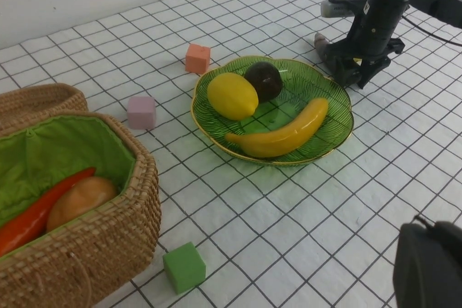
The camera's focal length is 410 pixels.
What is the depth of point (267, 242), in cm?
52.0
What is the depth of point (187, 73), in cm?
74.8
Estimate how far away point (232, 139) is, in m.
0.593
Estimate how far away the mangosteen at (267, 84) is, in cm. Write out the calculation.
Real span ≈ 6.4 cm
Edge pixels: (255, 63), (275, 98)
Span in the image = √((275 − 255)² + (98 − 63)²) = 40 px
Distance = focal length × real span / span in the image = 410 × 6.4 / 40 = 65.6 cm
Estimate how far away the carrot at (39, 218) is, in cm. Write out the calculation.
Real span ≈ 2.7 cm
Edge pixels: (30, 206), (45, 226)
Span in the image = √((45 − 30)² + (226 − 206)²) = 25 px
Distance = focal length × real span / span in the image = 410 × 2.7 / 25 = 44.3 cm
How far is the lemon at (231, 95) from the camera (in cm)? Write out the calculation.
Real span ≈ 8.0 cm
Edge pixels: (214, 78), (251, 115)
Span in the image = √((251 − 214)² + (115 − 78)²) = 52 px
Distance = focal length × real span / span in the image = 410 × 8.0 / 52 = 63.1 cm
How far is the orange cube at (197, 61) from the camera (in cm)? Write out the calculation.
Real span ≈ 4.7 cm
Edge pixels: (195, 72), (200, 46)
Span in the image = √((200 − 195)² + (72 − 46)²) = 26 px
Distance = focal length × real span / span in the image = 410 × 4.7 / 26 = 74.1 cm
